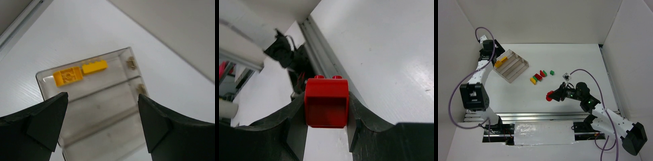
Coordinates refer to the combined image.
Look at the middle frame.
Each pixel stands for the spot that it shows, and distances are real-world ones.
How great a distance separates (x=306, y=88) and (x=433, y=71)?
25.3cm

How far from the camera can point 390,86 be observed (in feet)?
1.041

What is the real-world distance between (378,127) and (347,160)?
29.1 cm

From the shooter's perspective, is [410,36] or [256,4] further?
[256,4]

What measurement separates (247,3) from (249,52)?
225 millimetres

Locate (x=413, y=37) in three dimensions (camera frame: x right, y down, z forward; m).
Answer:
(0.180, -0.089, 0.317)

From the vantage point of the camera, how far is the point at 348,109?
0.369 feet

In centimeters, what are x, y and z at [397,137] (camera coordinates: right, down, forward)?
(1.6, 1.3, 3.6)

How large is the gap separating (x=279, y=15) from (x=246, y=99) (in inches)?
17.48

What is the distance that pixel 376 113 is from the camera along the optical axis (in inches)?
12.58

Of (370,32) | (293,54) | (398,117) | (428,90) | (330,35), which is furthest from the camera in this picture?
(330,35)

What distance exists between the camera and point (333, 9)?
564 mm

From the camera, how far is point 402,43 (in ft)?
1.087

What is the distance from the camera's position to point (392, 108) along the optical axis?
0.986 ft

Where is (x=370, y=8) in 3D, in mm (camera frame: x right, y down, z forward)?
(123, -201, 434)

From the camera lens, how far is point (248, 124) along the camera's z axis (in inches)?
27.69

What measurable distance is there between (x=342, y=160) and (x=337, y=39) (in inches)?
12.96

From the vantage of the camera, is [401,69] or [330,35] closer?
[401,69]

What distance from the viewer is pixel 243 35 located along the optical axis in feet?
1.291

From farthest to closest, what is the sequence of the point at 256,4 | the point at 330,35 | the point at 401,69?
the point at 256,4, the point at 330,35, the point at 401,69

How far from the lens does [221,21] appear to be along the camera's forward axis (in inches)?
14.25

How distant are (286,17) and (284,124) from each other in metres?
0.722

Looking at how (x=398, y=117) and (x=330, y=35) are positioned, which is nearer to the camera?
(x=398, y=117)
